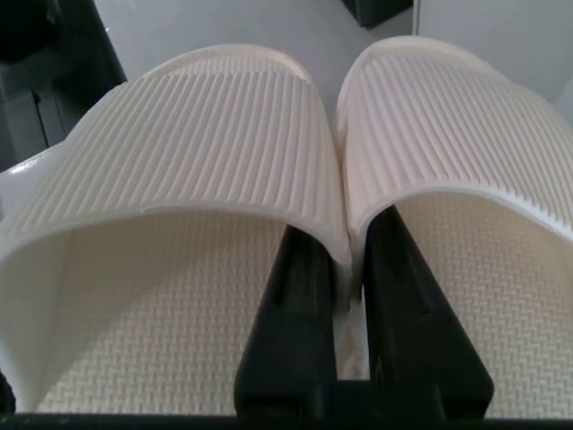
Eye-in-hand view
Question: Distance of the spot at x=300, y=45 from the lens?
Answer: 95.8 cm

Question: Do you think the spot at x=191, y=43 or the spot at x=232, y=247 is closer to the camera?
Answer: the spot at x=232, y=247

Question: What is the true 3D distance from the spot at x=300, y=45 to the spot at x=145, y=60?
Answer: 44.9 cm

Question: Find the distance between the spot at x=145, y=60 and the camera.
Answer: 110.8 cm

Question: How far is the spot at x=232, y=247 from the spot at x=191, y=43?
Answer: 107.8 cm

